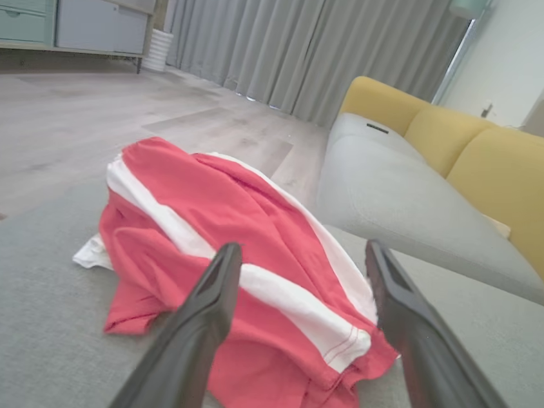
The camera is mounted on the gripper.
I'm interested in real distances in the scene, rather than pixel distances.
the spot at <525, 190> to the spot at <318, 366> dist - 1.14 m.
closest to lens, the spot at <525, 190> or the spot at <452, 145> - The spot at <525, 190>.
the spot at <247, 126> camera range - 2.55 m.
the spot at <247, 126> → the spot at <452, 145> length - 1.50 m.
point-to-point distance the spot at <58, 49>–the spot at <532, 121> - 2.74 m.
